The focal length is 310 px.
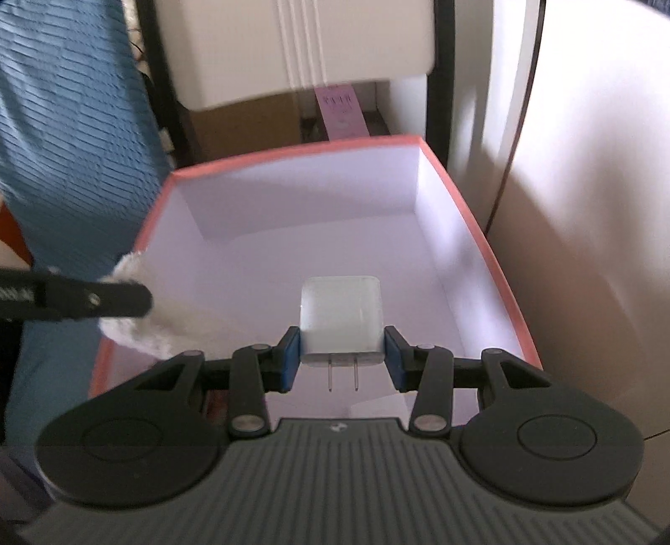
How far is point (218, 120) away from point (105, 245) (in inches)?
24.35

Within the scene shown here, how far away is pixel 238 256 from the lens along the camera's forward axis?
1.262 feet

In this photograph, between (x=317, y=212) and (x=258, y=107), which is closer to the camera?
(x=317, y=212)

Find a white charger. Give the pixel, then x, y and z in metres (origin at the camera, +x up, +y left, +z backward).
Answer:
(341, 320), at (-0.024, 0.000, -0.130)

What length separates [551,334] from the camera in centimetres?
31.2

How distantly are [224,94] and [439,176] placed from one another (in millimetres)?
249

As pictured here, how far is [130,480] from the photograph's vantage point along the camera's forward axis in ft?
0.113

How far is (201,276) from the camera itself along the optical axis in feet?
1.207

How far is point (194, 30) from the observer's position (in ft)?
0.747

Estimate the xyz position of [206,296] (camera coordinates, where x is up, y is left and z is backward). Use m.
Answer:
(-0.039, 0.165, -0.349)

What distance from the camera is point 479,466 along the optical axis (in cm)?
4.3

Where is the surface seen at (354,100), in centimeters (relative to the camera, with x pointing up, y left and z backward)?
(64.7, -5.0, -109.9)

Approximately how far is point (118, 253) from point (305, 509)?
0.522 meters

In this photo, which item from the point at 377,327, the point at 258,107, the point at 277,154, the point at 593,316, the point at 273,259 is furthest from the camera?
the point at 258,107

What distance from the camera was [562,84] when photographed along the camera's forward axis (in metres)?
0.209

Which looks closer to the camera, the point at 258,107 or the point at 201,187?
the point at 201,187

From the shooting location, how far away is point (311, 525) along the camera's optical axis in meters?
0.033

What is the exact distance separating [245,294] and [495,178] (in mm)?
364
